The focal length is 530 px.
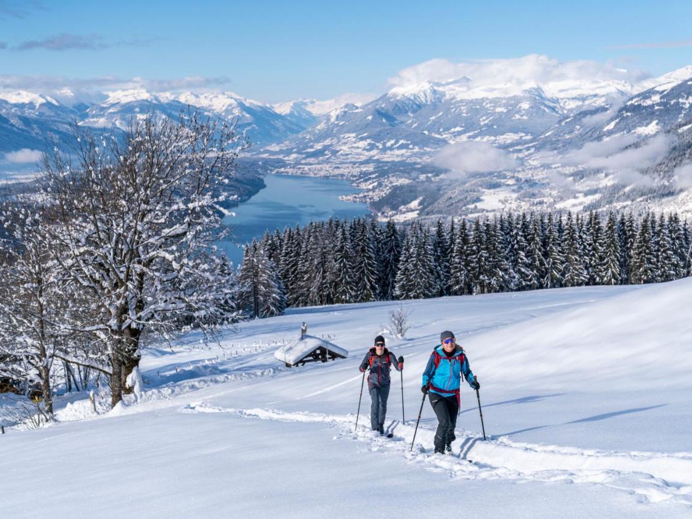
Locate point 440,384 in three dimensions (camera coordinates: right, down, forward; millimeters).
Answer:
(1413, 1868, 7903)

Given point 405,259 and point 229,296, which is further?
point 405,259

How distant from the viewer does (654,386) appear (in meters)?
9.92

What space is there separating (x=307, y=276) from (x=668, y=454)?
216 ft

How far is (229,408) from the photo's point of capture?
1594cm

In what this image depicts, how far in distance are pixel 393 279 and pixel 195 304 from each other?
52.2m

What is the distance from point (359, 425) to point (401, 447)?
7.54ft

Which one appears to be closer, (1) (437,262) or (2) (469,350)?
(2) (469,350)

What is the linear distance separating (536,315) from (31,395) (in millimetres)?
33216

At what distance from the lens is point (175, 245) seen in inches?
731

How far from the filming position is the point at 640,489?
499cm

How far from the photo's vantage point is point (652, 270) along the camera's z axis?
6667 centimetres

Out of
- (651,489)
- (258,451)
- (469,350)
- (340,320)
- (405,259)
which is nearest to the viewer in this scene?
(651,489)

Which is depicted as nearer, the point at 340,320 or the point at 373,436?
the point at 373,436

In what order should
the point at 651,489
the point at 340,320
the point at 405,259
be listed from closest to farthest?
the point at 651,489, the point at 340,320, the point at 405,259

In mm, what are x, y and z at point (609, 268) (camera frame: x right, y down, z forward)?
(33670, 1132, 67872)

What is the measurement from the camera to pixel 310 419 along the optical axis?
12329 mm

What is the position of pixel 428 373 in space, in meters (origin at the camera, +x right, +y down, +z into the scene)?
(1.24, 1.72, 8.02)

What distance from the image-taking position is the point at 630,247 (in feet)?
232

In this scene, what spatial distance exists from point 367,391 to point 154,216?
379 inches

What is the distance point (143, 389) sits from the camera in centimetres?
2045

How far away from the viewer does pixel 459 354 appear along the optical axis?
26.2 feet

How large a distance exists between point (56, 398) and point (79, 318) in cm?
1158
